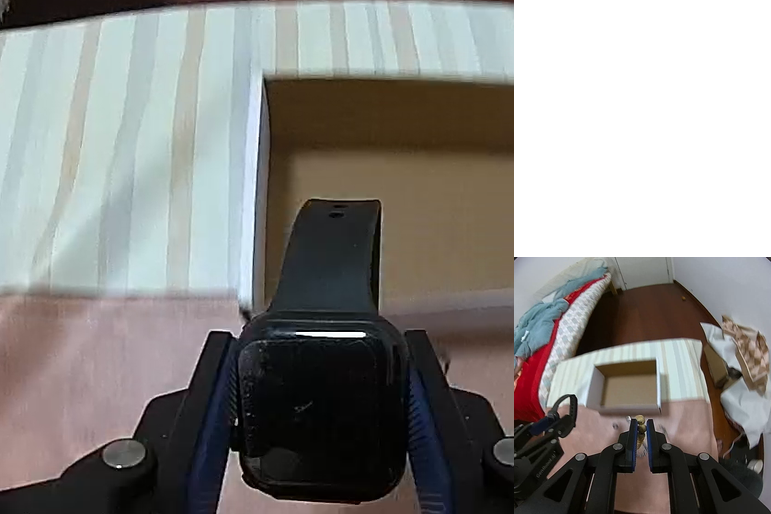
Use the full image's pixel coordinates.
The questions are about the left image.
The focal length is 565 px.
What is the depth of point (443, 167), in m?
0.34
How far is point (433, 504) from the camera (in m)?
0.08
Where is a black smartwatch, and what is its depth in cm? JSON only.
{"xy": [316, 417], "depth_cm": 10.3}
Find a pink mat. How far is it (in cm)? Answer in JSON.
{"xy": [36, 385], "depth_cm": 27.3}
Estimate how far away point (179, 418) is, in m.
0.09
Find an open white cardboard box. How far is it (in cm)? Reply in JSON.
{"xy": [408, 301], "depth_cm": 23.3}
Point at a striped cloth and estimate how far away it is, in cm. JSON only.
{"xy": [73, 145], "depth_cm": 34.2}
